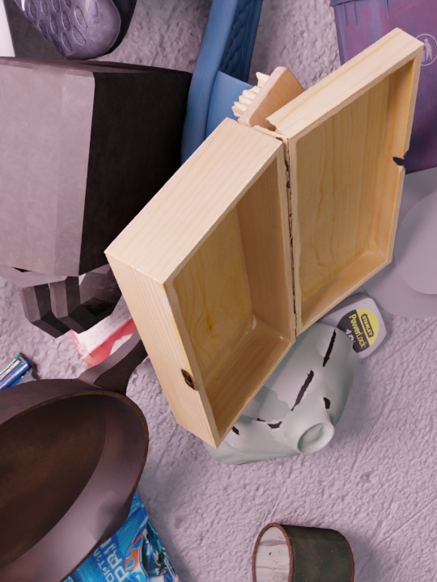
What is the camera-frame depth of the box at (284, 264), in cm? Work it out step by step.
Opposite edges: (422, 47), (143, 347)
True size across the view ≈ 30.5 cm
Apparent size = √((422 − 143)² + (347 − 47)²) = 410 px
Focal length ≈ 740 px
Depth = focal length × true size ÷ apparent size = 740 × 30.5 ÷ 410 = 55.0 cm
